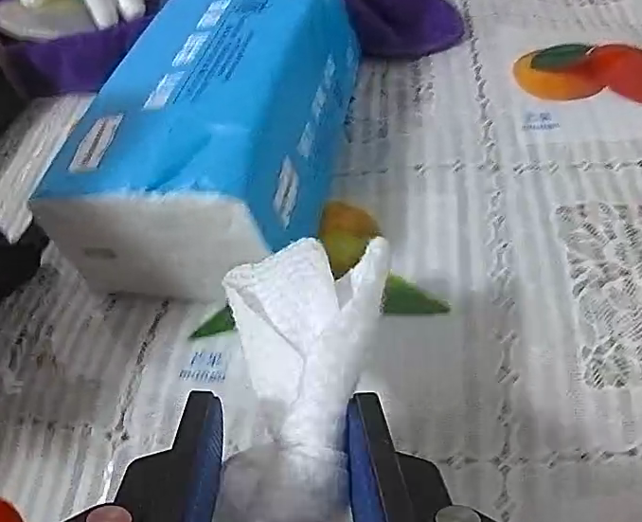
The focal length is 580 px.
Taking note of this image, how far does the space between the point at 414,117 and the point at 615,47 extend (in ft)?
0.399

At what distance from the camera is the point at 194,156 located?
0.576ft

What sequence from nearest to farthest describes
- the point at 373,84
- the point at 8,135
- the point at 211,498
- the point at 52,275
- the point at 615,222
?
the point at 211,498, the point at 615,222, the point at 52,275, the point at 373,84, the point at 8,135

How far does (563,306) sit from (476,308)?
0.029 meters

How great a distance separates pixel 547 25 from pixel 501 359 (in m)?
0.205

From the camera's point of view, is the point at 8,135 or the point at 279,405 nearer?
the point at 279,405

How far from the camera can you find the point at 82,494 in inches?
6.65

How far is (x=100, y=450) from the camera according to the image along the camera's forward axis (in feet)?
0.585

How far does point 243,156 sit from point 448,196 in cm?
8.6

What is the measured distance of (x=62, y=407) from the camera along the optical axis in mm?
191

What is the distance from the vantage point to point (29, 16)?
0.359m

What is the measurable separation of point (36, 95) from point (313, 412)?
0.330m

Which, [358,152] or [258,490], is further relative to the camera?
[358,152]

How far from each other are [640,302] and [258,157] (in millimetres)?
133

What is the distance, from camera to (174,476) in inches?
3.50

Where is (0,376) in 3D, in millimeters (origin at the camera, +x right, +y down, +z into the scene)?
(-128, 47, 206)

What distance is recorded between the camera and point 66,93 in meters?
0.342

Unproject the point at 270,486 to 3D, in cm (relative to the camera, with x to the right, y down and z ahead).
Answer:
(-1.0, 4.5, 11.1)

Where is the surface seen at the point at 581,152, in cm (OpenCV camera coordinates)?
(10.7, -4.4, 22.0)

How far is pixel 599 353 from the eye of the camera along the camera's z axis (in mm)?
165

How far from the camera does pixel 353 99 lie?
0.888ft

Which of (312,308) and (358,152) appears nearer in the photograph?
(312,308)

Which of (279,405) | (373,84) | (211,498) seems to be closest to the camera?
(211,498)
